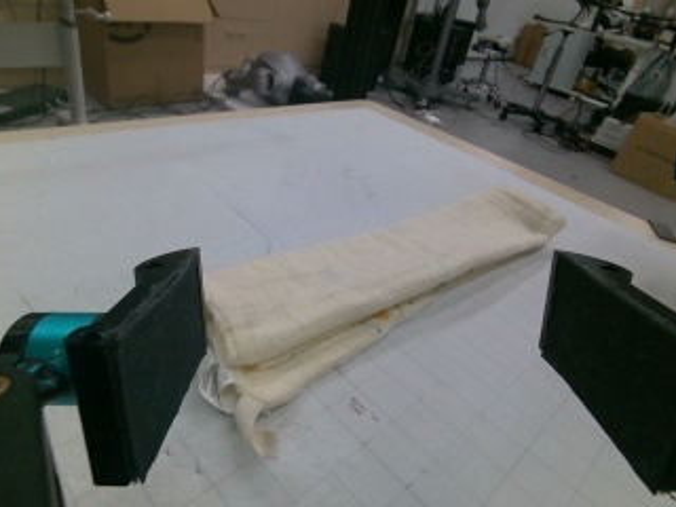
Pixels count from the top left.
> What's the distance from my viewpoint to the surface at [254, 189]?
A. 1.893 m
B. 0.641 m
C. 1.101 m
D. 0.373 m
D
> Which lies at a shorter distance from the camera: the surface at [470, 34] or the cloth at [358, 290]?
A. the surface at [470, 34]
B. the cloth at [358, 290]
B
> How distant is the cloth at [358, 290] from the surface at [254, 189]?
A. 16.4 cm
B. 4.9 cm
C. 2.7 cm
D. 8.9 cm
A
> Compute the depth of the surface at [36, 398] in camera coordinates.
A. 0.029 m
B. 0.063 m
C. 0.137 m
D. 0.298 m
B
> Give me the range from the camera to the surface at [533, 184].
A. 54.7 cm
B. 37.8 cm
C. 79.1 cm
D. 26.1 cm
A
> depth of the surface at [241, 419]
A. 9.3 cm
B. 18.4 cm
B
